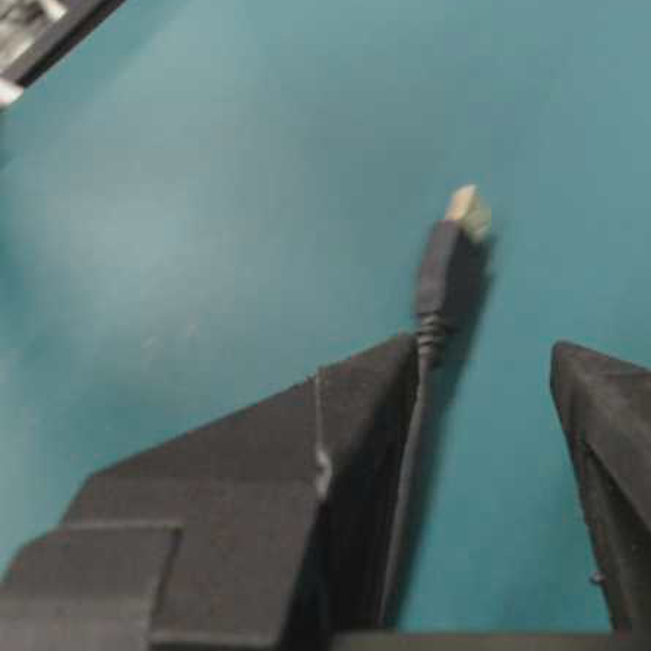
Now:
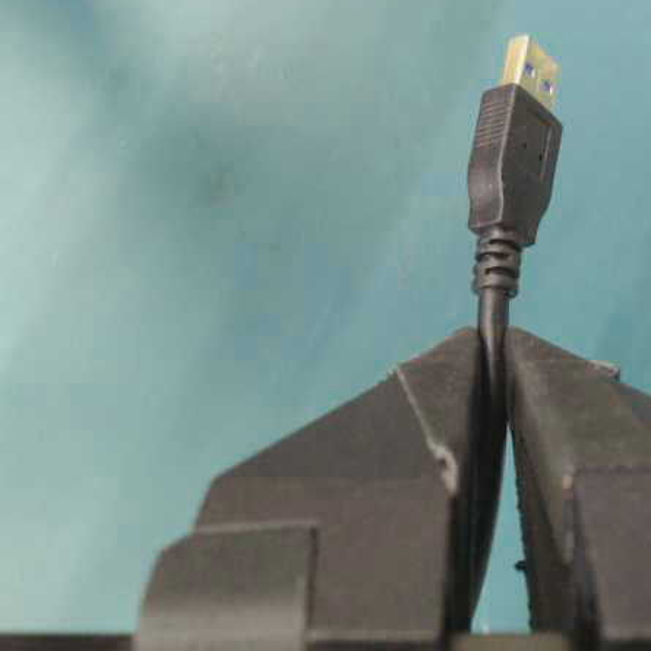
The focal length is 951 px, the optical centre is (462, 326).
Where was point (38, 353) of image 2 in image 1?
out of view
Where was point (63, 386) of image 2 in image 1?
out of view
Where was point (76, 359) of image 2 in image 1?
out of view
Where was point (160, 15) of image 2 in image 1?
[112, 301]
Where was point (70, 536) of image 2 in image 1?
out of view
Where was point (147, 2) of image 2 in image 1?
[100, 288]
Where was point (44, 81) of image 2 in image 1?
out of view
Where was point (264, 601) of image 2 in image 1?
on the gripper
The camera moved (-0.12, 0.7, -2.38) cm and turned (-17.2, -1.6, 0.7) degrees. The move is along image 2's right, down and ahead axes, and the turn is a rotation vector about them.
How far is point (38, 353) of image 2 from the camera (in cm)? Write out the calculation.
Match in image 1: out of view, so can't triangulate
Depth ≈ 21.8 cm
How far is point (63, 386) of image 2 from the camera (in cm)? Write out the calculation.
Match in image 1: out of view, so can't triangulate
Depth ≈ 21.7 cm
